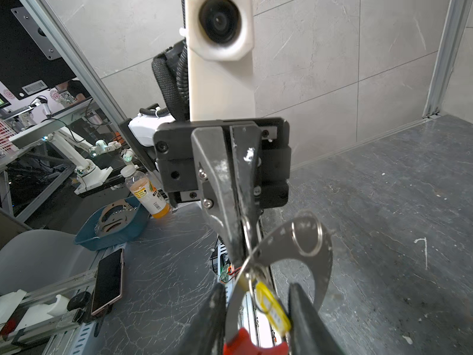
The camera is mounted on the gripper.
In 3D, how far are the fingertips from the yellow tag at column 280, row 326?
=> ~0.9 in.
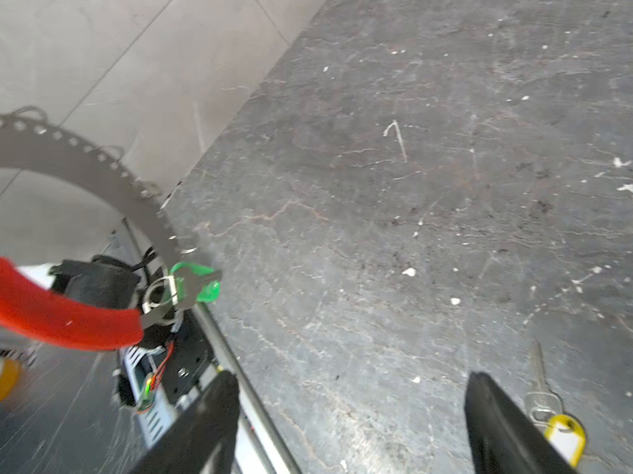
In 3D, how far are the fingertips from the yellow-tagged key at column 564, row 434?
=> ~9.0 in.
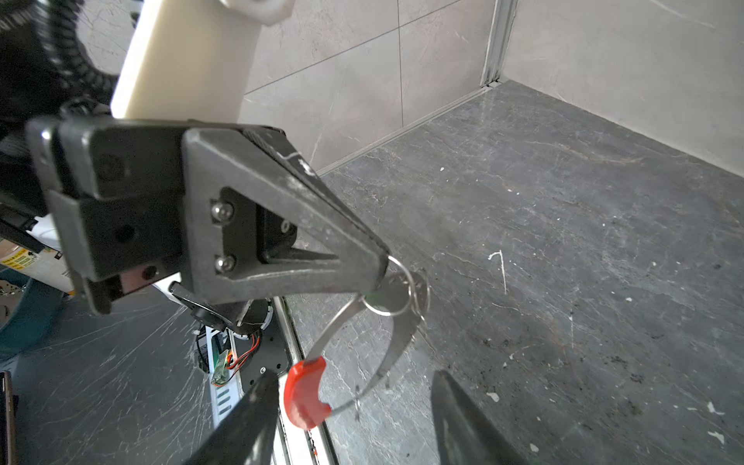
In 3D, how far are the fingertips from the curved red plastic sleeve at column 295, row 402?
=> ~1.5 in.
